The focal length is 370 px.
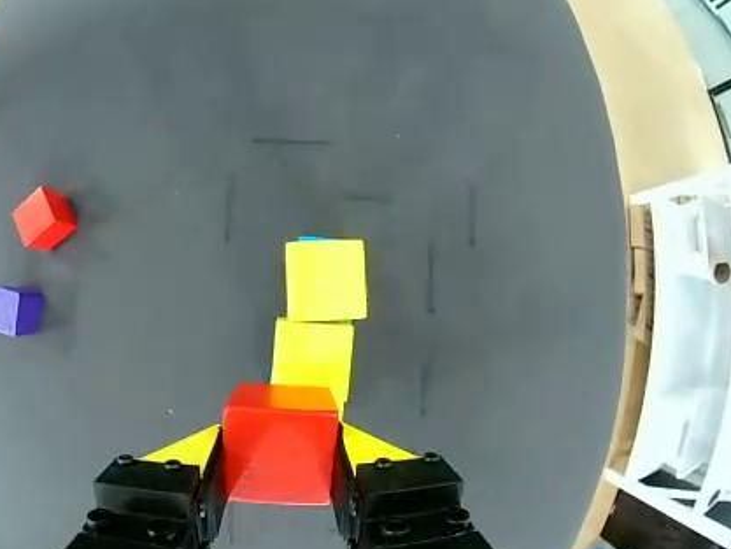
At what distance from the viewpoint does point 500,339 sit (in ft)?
0.822

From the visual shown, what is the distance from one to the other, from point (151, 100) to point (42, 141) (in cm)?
9.7

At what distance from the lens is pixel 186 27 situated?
217 millimetres

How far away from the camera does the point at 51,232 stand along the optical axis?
0.564 feet

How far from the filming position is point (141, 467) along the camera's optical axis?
0.062 meters

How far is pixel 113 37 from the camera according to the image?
0.667ft

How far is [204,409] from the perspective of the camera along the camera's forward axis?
206 millimetres

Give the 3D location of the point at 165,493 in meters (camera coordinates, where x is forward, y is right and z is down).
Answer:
(0.055, -0.037, 0.043)

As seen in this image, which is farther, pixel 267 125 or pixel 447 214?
pixel 447 214

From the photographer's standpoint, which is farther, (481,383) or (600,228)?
(600,228)

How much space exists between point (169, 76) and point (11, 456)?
0.331 m

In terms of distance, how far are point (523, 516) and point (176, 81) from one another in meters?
0.443

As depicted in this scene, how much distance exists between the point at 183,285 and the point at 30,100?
0.725ft

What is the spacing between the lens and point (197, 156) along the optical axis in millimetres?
214

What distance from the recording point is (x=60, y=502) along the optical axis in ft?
0.569

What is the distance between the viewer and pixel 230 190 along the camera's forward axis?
21.8cm

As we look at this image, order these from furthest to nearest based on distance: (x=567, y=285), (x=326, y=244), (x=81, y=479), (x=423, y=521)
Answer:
1. (x=567, y=285)
2. (x=81, y=479)
3. (x=326, y=244)
4. (x=423, y=521)

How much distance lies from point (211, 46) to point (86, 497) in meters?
0.357

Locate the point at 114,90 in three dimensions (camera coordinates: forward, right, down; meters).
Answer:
(0.203, -0.176, -0.142)

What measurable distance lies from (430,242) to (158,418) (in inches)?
8.37

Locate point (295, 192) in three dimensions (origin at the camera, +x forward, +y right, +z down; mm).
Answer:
(227, -43, -52)

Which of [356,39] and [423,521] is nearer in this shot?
[423,521]

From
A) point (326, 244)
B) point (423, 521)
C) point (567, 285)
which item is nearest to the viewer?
point (423, 521)
